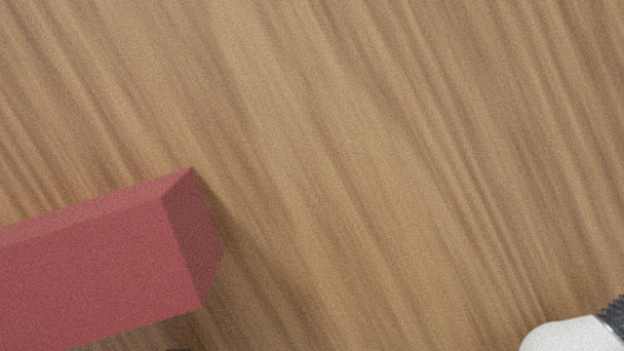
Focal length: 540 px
Question: From the camera, how far is the bulb at (581, 331)?
Answer: 13.7 centimetres

Question: Is the block at (106, 264) further away from the camera than pixel (81, 92)?
Answer: no

Question: How far away from the viewer does pixel (243, 222) sit?
Answer: 14.5 centimetres

Question: How much is the distance from pixel (101, 13) to pixel (440, 132)?
Answer: 9.0 centimetres

Question: Compute the depth of pixel (326, 53) in camera coordinates.
Answer: 13.7 centimetres

